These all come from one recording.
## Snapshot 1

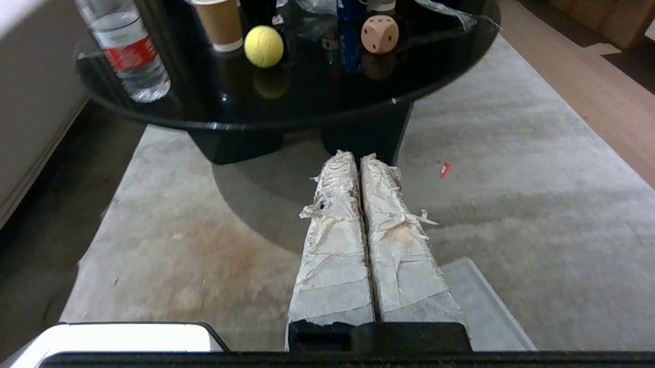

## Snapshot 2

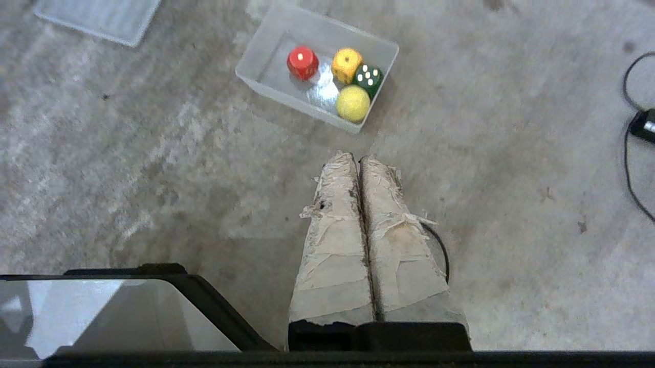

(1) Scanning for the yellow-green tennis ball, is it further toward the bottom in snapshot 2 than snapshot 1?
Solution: yes
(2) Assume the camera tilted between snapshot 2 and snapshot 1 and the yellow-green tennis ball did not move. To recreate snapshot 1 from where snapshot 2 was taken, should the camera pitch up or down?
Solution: down
